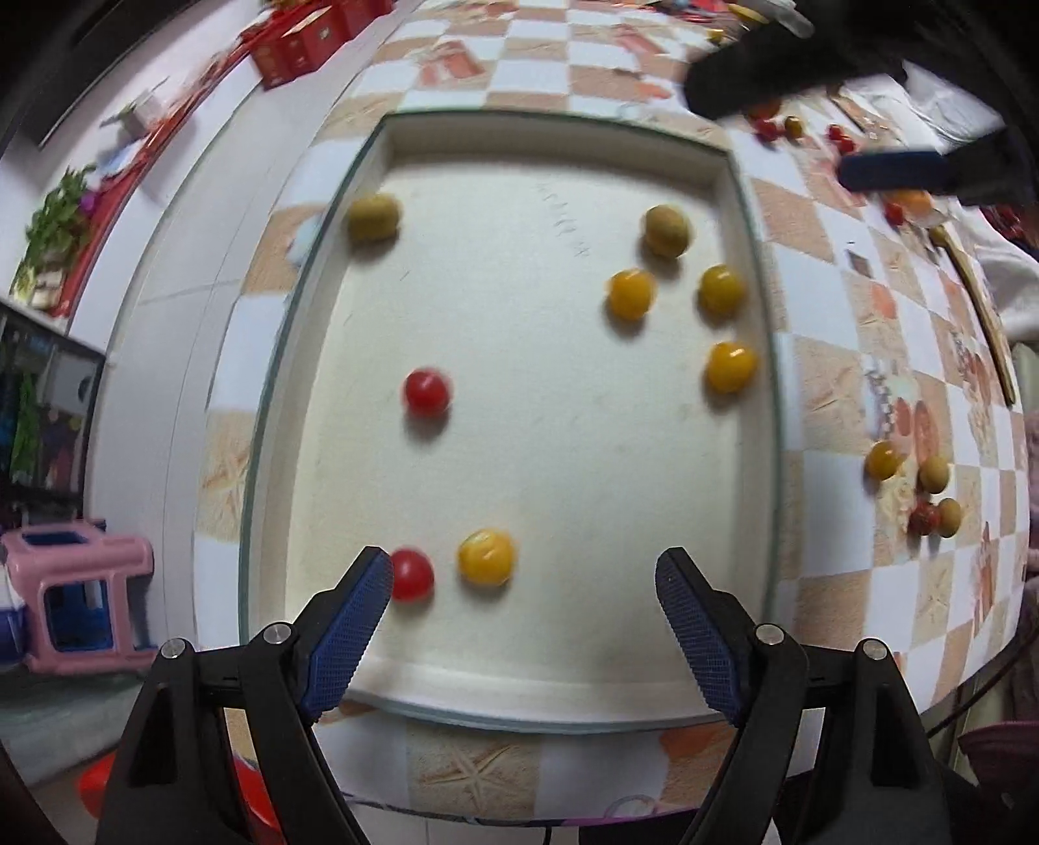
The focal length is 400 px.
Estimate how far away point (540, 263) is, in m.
0.181
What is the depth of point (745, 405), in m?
0.164
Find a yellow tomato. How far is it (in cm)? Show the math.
Position in the image: (486, 557)
Endpoints: (456, 559), (516, 559)
Span in pixels = 516 − 456 = 60 px
True span ≈ 2.2 cm
Distance = focal length × true span ÷ span in pixels = 400 × 2.2 ÷ 60 = 14.7 cm
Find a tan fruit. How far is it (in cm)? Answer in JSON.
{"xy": [667, 229], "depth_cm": 16.3}
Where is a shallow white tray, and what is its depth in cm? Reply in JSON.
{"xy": [563, 433], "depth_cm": 16.7}
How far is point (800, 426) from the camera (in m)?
0.173
